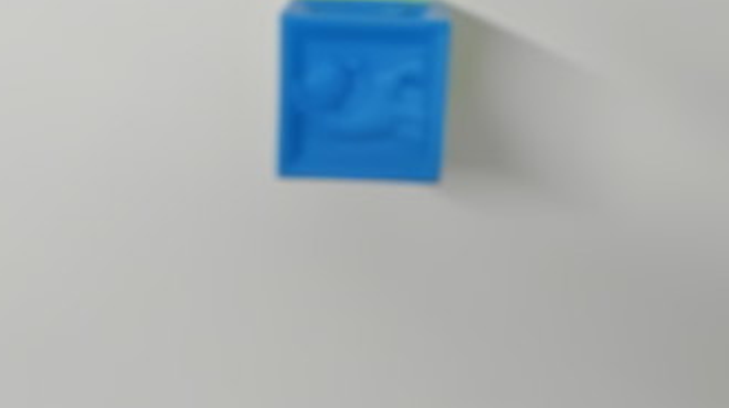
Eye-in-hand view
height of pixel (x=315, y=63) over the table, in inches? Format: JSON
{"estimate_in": 4.0}
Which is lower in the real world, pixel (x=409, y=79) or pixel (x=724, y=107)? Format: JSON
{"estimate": "pixel (x=724, y=107)"}
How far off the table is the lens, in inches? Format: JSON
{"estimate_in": 18.0}
